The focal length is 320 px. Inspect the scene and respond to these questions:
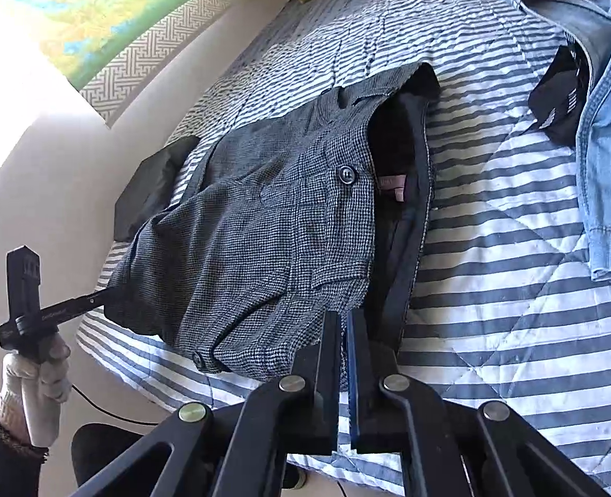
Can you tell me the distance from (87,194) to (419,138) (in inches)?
32.72

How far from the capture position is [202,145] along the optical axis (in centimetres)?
68.7

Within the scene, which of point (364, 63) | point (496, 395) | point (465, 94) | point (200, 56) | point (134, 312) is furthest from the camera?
point (200, 56)

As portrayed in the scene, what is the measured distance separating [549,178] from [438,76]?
216mm

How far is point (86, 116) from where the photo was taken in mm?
687

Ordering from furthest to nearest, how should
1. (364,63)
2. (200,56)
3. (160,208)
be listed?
1. (200,56)
2. (160,208)
3. (364,63)

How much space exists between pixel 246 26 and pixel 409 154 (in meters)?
1.395

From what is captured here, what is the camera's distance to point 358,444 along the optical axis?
0.065 meters

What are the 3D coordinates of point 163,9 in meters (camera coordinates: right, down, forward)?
(-0.554, -0.854, 0.846)

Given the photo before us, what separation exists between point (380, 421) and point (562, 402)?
0.150m

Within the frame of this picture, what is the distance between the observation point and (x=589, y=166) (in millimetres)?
167

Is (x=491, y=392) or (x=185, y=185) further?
(x=185, y=185)

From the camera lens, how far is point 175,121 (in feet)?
3.131

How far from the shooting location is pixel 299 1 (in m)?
1.341

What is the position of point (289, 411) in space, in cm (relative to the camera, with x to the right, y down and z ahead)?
(-0.5, 4.1, 7.3)

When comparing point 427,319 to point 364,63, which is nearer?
point 427,319

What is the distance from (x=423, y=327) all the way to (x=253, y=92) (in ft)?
2.221

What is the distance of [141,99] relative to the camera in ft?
2.737

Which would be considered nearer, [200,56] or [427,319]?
[427,319]

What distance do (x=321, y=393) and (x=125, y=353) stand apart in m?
0.499

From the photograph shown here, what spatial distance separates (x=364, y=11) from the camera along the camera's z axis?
63.9cm

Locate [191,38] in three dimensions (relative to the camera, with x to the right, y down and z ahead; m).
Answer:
(-0.455, -0.776, 0.966)

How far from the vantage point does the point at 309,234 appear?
27.4 cm
